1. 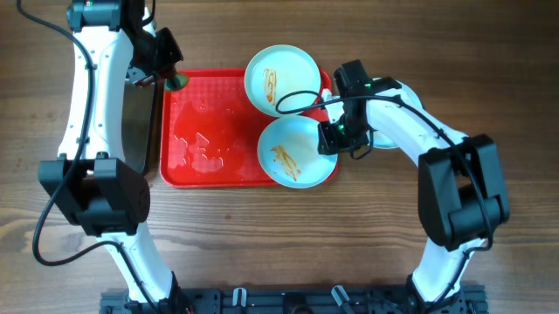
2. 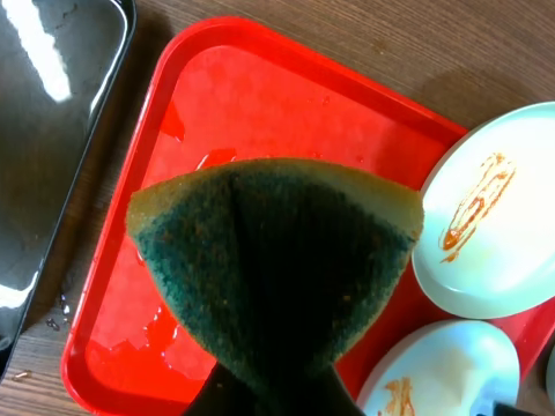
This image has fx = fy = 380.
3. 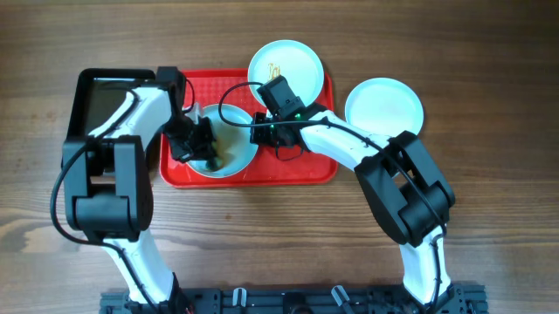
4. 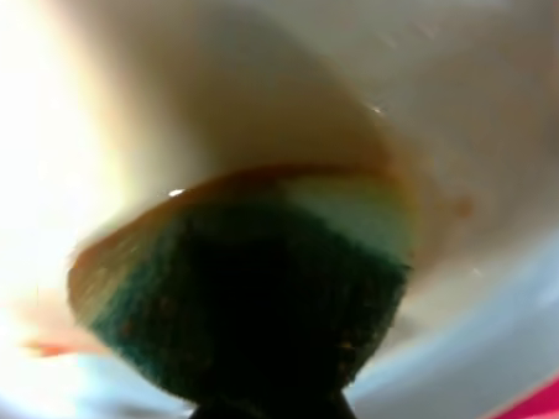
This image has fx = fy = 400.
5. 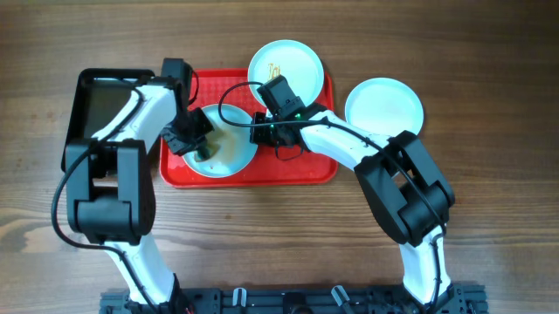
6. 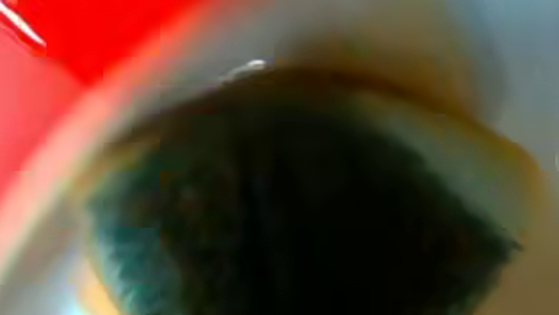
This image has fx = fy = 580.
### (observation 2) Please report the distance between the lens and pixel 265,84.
Looks like 0.251 metres.

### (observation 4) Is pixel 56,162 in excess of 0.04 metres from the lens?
Yep.

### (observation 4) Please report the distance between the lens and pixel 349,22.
The depth is 0.060 metres.

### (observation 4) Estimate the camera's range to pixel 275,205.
That's 0.073 metres.

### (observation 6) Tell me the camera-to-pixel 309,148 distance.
It's 0.077 metres away.

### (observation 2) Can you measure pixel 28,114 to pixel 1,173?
I'd say 0.041 metres.

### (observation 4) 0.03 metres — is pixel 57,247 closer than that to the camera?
Nope.

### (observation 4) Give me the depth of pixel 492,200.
I'd say 0.091 metres.

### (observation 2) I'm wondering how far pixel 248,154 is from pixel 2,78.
Estimated: 0.154 metres.

